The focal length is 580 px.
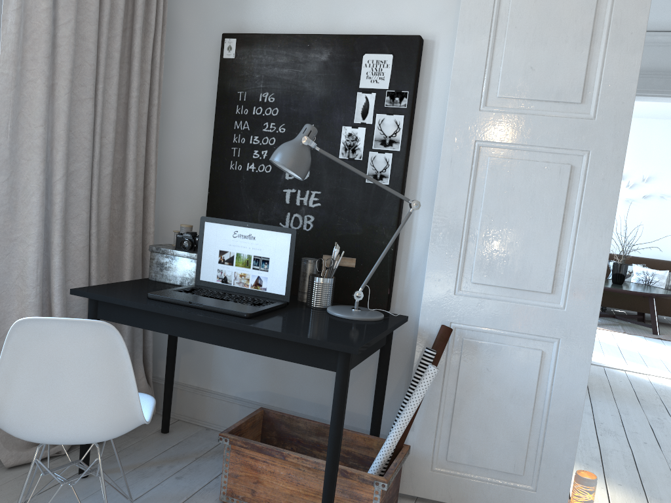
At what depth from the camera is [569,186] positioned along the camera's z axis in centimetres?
219

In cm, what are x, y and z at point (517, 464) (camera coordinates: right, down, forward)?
(72, 80, 231)

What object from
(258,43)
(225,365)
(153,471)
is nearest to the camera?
(153,471)

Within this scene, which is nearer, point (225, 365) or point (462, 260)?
point (462, 260)

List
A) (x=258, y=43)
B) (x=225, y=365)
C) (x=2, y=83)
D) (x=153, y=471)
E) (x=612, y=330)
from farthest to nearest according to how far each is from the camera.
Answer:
(x=612, y=330) → (x=225, y=365) → (x=258, y=43) → (x=153, y=471) → (x=2, y=83)

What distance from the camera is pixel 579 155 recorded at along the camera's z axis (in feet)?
7.12

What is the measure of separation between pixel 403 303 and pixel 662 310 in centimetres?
638

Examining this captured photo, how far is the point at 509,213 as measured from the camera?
88.0 inches

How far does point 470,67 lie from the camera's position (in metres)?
2.22

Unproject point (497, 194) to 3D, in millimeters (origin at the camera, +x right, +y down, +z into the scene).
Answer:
(625, -262, 2238)

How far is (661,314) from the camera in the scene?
24.8 feet

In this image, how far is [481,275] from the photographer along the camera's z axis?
2276 millimetres

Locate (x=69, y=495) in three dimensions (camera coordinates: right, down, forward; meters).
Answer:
(-0.99, 0.87, 2.18)

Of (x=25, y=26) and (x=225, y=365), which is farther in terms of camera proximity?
(x=225, y=365)

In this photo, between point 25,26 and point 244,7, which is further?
point 244,7

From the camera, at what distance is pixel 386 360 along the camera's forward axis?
2367mm

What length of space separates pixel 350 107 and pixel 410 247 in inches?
25.9

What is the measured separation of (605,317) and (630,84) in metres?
5.92

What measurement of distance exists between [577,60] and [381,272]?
3.65ft

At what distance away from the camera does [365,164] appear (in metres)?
2.50

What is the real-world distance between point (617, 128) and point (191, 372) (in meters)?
2.22

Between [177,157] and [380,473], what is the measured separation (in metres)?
1.78

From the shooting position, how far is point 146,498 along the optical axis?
2210mm
